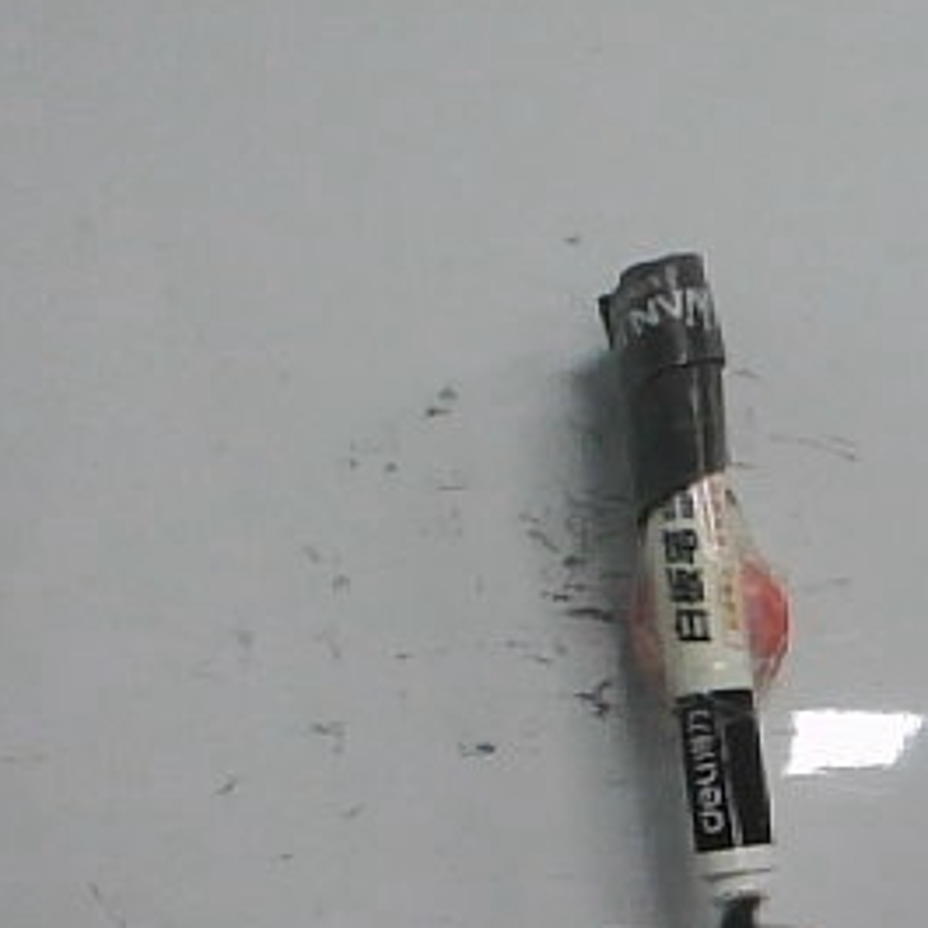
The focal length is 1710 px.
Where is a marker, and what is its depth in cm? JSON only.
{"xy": [709, 618], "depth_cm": 30.1}
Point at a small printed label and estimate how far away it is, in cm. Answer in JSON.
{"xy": [719, 723], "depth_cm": 29.8}
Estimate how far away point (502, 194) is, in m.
0.338
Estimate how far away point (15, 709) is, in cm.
32.4
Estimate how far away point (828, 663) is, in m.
0.329
